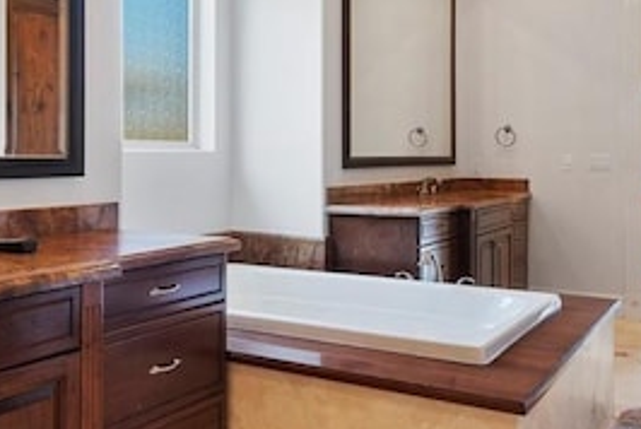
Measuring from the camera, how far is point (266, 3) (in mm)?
3907

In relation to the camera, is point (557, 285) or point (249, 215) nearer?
point (249, 215)

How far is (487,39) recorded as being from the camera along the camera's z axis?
214 inches

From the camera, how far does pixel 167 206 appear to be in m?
3.63

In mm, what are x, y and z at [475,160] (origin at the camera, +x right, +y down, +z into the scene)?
(1165, -423, 5567)

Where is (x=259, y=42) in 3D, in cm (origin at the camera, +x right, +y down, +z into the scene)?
(-33, -94, 394)

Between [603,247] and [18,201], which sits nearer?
[18,201]

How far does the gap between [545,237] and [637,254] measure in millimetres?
611

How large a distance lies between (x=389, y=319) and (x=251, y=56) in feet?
5.31

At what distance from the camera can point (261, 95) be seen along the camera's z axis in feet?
13.0

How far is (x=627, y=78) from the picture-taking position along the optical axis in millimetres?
4944

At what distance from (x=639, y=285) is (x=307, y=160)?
259 cm

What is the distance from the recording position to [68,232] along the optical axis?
7.92 ft

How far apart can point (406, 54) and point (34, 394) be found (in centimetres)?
357

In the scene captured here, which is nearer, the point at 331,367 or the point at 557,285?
the point at 331,367

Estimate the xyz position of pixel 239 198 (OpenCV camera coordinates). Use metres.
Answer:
(-0.44, -0.10, 4.06)

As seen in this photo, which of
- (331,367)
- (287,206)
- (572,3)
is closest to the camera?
(331,367)

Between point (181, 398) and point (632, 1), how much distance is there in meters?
4.15

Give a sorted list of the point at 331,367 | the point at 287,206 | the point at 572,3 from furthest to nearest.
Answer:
the point at 572,3 → the point at 287,206 → the point at 331,367

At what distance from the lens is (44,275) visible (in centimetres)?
168

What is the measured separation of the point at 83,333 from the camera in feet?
5.99

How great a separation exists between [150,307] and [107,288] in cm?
19

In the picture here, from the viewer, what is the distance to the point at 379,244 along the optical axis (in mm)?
3768
